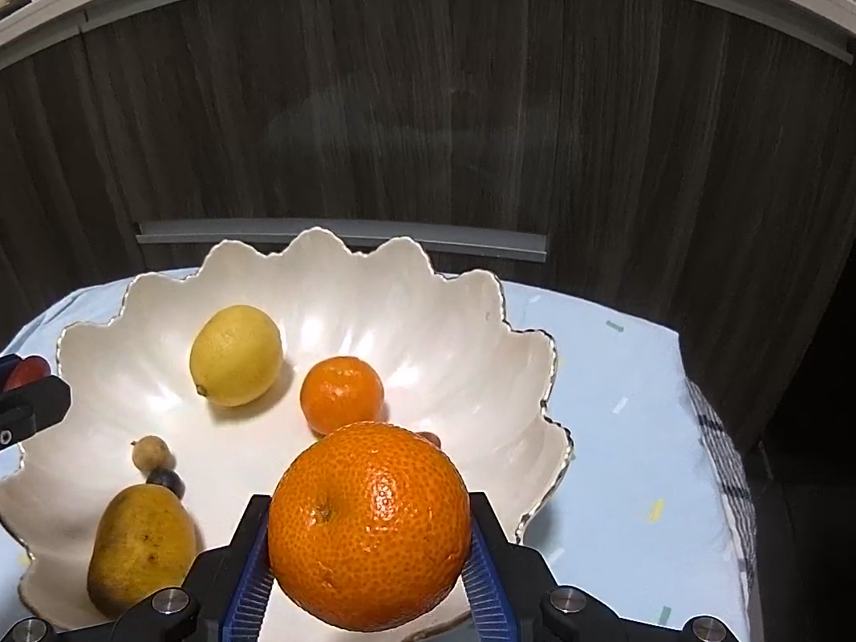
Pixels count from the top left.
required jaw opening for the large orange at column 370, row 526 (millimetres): 41
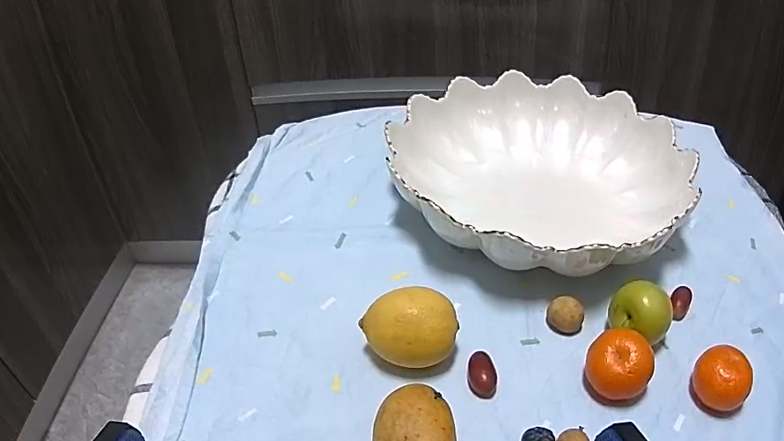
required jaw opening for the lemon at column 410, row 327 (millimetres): 60
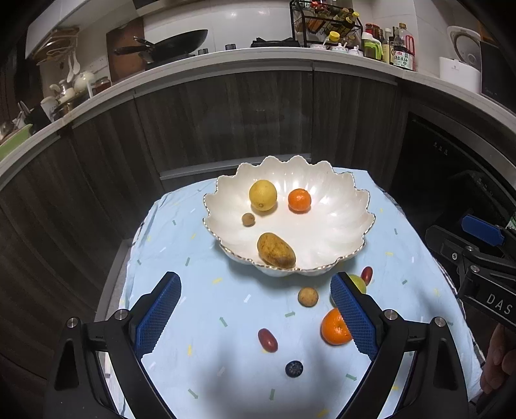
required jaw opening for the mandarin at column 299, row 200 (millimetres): 44
